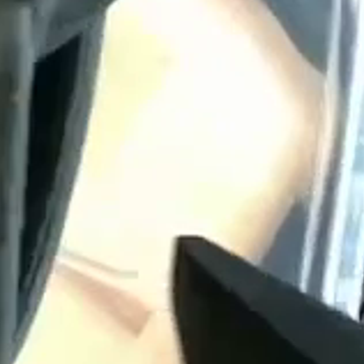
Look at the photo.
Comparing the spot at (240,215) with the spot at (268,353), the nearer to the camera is the spot at (268,353).
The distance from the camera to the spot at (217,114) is 35 centimetres.
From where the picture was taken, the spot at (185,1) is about 32 centimetres away.
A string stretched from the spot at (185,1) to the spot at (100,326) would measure 14 centimetres.
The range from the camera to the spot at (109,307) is 33 centimetres.
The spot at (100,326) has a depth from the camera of 32 centimetres.
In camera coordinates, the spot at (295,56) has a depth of 37 centimetres.
